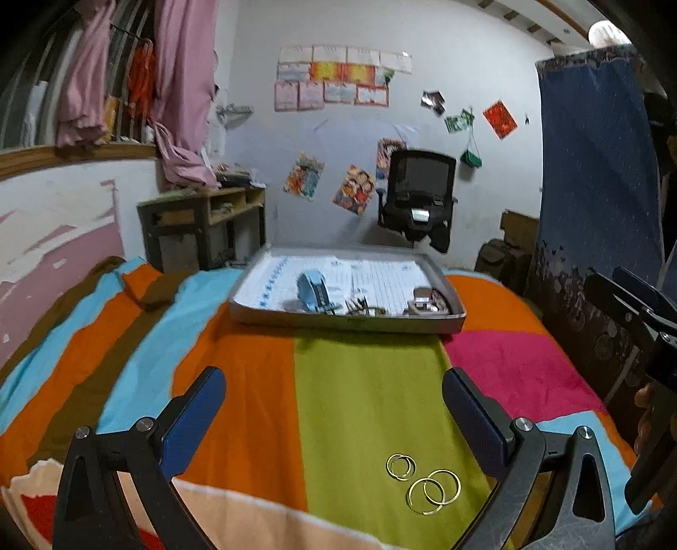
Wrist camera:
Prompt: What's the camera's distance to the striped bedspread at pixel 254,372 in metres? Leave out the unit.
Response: 0.3

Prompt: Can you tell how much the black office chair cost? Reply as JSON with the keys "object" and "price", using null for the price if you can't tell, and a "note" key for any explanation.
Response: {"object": "black office chair", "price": null, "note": "The price can't be told from a photo."}

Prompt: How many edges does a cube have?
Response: A cube has twelve edges.

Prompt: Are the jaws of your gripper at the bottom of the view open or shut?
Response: Open

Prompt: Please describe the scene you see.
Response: I'm looking at a bedroom with a bed covered in a brightly coloured striped cover, on which a tray of small items and some metal rings are lying. Behind the bed are a black office chair and a desk, with papers and pictures stuck to the pale wall. Pink curtains hang by the window on the left, and a dark blue cloth hangs on the right.

